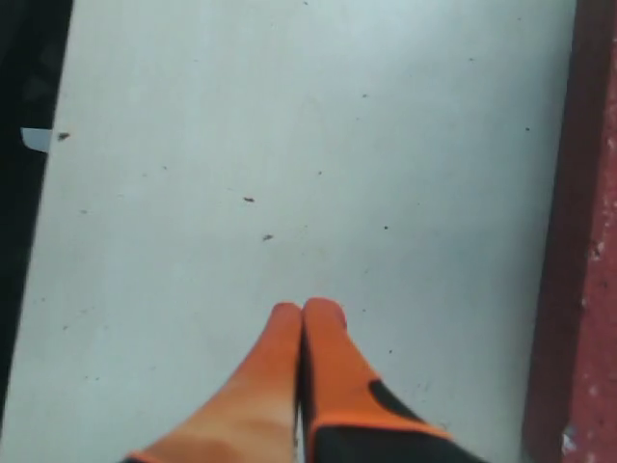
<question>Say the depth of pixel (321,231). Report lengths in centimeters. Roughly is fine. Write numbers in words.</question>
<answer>Twenty-one centimetres</answer>
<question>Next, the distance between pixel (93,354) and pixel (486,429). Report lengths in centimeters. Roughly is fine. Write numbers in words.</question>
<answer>Seventeen centimetres</answer>
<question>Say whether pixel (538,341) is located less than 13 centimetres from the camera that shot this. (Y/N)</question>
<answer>N</answer>
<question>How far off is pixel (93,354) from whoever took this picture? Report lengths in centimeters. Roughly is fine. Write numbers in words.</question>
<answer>Twenty-two centimetres</answer>
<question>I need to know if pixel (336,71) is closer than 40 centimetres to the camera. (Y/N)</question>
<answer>Y</answer>
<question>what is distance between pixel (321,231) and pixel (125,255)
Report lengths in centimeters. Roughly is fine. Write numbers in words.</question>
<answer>Nine centimetres</answer>
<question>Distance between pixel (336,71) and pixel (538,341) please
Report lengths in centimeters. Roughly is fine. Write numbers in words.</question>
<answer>Fourteen centimetres</answer>
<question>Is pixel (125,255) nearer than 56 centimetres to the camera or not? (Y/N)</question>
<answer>Y</answer>
